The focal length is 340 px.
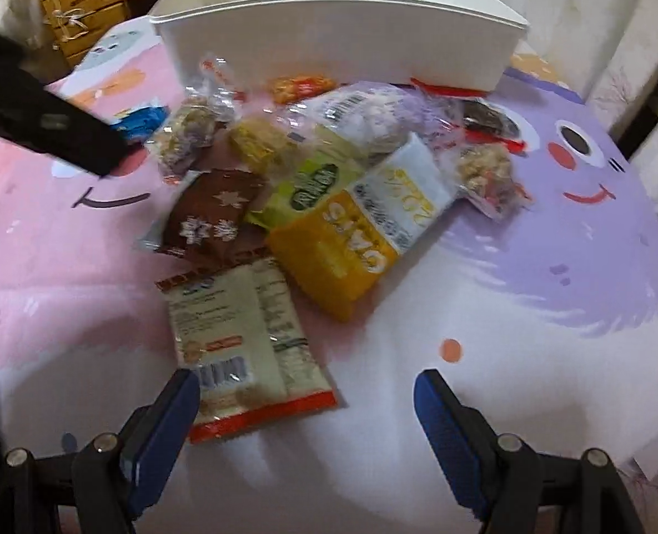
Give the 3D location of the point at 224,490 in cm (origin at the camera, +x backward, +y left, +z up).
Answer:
(-13.0, 4.8, -10.6)

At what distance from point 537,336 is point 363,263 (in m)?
0.117

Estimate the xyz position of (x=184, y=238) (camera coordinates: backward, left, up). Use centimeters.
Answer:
(-16.3, 7.3, 1.5)

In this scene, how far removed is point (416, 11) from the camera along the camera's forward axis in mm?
188

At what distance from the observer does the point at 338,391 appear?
0.514 ft

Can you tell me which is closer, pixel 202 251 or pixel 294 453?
pixel 294 453

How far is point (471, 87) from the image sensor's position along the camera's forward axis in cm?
26.2

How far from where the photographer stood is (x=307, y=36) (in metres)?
0.203

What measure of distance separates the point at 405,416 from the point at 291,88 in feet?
0.744

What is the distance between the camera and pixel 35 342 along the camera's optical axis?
0.505 ft

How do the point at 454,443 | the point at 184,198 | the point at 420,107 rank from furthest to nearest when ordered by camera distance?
the point at 420,107 > the point at 184,198 > the point at 454,443

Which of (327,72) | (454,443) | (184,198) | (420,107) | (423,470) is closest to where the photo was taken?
(454,443)

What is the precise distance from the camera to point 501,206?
194 mm

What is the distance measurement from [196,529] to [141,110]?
0.935 feet

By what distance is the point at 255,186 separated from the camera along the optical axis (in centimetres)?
18.6

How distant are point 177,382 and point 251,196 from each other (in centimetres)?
11.4

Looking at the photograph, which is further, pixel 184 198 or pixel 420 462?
pixel 184 198

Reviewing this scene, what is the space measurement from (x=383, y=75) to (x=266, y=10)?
109 millimetres

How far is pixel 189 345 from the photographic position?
15.0 cm

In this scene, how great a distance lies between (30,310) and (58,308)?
2.9cm

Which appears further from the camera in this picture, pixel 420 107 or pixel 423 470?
pixel 420 107

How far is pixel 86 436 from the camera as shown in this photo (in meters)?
0.134

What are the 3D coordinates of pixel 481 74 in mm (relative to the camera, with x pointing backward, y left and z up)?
(-246, -137, 171)
